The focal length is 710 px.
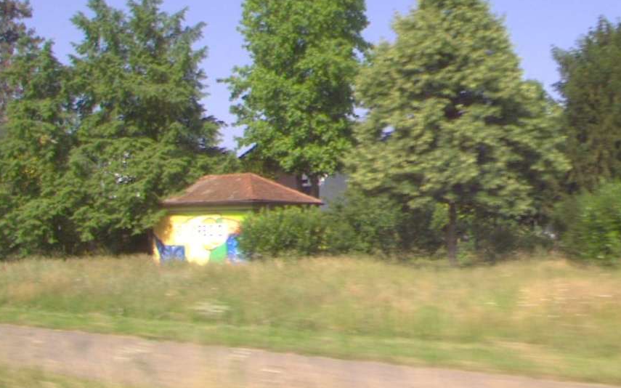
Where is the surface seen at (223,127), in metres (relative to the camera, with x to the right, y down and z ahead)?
(-3.66, -2.77, 32.71)

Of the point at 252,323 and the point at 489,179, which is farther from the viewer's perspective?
the point at 489,179

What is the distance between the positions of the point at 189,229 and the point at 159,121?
508cm

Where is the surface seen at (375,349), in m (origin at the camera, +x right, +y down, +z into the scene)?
(0.78, 1.78, 8.40)

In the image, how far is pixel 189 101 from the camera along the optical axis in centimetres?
3113

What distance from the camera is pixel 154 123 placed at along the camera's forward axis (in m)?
31.8

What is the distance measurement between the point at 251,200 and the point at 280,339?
17901mm

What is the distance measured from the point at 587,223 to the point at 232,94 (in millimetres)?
22726

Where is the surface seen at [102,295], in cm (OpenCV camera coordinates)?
(-375, 182, 1393)

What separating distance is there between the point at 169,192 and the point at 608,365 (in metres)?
25.9

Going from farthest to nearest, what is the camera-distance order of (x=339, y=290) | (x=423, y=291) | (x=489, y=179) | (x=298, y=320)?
(x=489, y=179) → (x=339, y=290) → (x=298, y=320) → (x=423, y=291)

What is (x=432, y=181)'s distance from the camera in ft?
53.6

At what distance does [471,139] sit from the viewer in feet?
53.2

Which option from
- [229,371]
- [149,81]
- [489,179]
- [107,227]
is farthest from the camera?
[107,227]

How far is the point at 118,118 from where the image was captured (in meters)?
31.6

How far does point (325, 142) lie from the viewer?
33.5 metres

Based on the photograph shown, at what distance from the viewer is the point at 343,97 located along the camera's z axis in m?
33.3

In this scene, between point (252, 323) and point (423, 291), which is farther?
point (252, 323)

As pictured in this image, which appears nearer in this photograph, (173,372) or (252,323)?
(173,372)

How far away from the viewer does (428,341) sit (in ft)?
29.1

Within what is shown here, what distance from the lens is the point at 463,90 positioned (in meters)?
18.0

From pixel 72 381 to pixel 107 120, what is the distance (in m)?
25.9

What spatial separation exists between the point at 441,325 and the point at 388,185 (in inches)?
324
